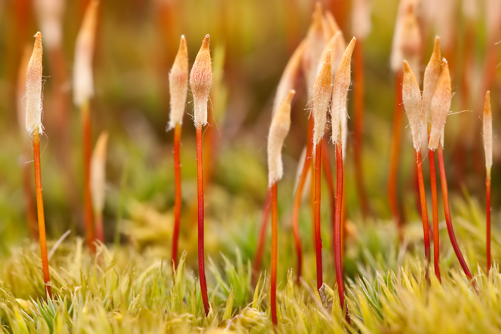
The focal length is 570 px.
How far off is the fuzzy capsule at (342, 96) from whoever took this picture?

Depth: 4.4 centimeters.

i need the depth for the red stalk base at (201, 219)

It's about 4.6 centimeters away.

